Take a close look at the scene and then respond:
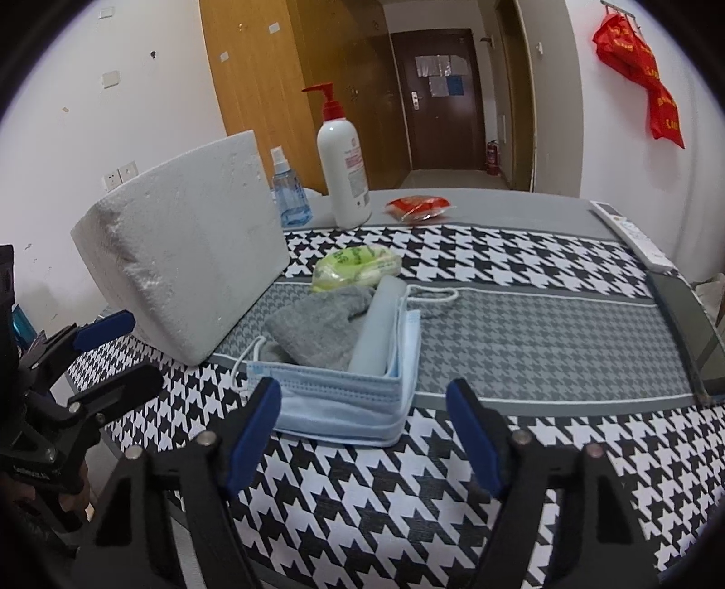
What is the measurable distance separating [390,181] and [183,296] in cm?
268.2

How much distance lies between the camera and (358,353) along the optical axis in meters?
0.17

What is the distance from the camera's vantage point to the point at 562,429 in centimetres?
11.8

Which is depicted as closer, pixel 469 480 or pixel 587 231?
pixel 469 480

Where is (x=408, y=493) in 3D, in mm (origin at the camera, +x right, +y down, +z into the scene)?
(23, 92, 115)

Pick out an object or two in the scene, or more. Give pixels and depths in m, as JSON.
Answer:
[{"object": "blue spray bottle", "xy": [290, 194], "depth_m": 0.385}]

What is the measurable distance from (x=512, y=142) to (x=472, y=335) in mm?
2793

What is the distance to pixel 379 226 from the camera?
0.35 metres

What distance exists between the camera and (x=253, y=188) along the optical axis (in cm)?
23.8

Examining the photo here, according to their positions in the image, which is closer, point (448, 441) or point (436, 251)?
point (448, 441)

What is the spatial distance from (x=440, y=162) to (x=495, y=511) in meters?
3.94

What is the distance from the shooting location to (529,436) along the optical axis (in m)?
0.07

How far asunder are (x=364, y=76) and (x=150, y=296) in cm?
245.0

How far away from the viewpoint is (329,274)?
20.3 centimetres

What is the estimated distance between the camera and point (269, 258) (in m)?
0.28

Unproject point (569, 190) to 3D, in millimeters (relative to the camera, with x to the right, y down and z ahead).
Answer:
(1014, -578, 994)

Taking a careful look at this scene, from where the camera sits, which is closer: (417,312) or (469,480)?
(469,480)

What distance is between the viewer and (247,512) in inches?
4.48
